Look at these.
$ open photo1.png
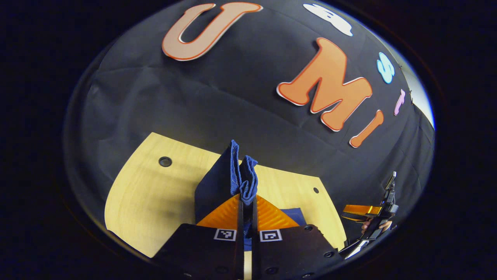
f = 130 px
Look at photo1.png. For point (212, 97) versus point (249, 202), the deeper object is point (212, 97).
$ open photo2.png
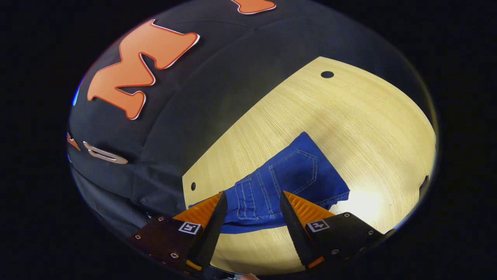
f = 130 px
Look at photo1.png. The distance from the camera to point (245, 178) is sixteen centimetres.
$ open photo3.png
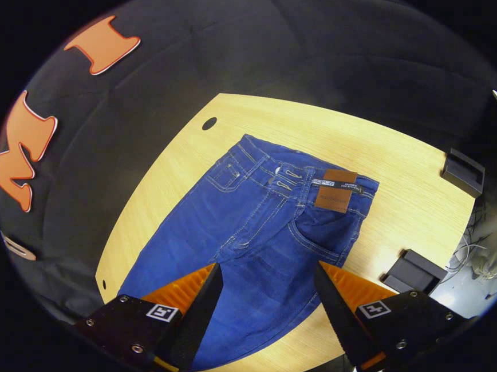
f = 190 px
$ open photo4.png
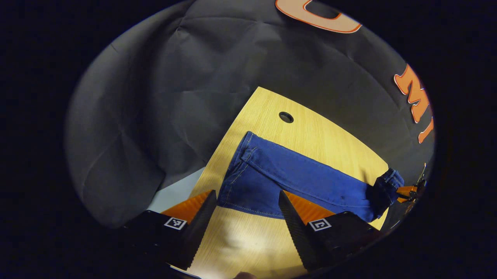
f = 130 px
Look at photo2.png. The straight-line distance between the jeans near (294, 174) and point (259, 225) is eighteen centimetres.
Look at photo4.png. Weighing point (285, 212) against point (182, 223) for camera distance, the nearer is point (182, 223).
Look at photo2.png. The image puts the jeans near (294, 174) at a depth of twenty-seven centimetres.
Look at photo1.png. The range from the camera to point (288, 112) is forty-one centimetres.
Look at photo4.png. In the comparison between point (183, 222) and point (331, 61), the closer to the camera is point (183, 222).
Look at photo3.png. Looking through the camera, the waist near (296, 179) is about twenty-four centimetres away.
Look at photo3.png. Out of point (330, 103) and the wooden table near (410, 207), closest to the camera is the wooden table near (410, 207).
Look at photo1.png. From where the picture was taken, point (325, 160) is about sixty-seven centimetres away.
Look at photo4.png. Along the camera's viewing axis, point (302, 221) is seven centimetres out.
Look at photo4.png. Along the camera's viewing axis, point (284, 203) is twelve centimetres out.
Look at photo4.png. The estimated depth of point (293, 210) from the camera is ten centimetres.
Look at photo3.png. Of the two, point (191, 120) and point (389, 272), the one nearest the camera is point (389, 272).
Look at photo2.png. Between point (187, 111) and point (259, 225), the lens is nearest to point (259, 225).
